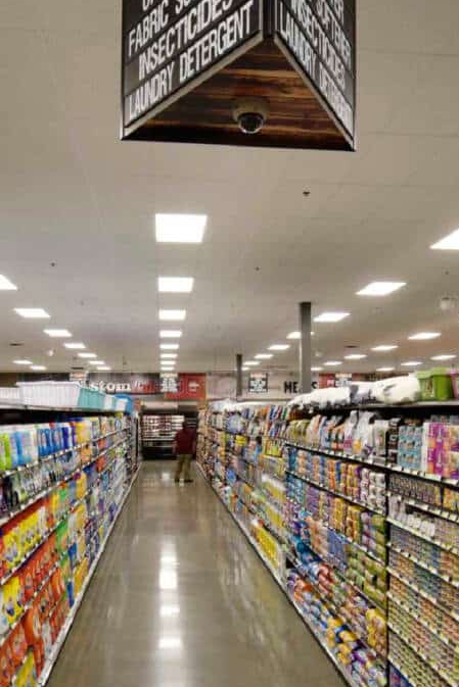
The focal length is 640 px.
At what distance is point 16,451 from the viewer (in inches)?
161

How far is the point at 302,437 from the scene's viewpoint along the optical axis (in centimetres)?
667

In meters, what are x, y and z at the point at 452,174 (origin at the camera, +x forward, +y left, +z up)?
(5.27, -1.83, 1.38)

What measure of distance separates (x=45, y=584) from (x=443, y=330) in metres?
11.6

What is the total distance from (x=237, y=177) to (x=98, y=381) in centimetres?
2108

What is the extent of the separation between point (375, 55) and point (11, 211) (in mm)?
4048

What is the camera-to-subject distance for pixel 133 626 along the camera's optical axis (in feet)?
19.4

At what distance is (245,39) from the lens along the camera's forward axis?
1.77m

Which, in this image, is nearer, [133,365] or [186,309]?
[186,309]

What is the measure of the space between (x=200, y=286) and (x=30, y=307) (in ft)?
12.2

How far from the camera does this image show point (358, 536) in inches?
180

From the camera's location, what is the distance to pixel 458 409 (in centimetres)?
403

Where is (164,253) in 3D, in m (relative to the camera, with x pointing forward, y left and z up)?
(7.88, 0.79, 1.08)

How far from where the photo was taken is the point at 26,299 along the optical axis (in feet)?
35.9

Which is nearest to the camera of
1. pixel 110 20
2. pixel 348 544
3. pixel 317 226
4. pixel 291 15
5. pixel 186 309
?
pixel 291 15

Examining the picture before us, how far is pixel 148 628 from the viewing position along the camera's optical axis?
19.2 feet

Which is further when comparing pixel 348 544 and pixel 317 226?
pixel 317 226

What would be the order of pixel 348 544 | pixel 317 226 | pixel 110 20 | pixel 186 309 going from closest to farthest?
pixel 110 20, pixel 348 544, pixel 317 226, pixel 186 309

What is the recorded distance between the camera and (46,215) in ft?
21.5

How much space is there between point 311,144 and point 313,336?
13241 millimetres

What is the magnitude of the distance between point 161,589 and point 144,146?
4.85m

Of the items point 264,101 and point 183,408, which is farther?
point 183,408

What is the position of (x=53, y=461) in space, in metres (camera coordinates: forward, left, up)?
(5.52, 1.52, -1.04)
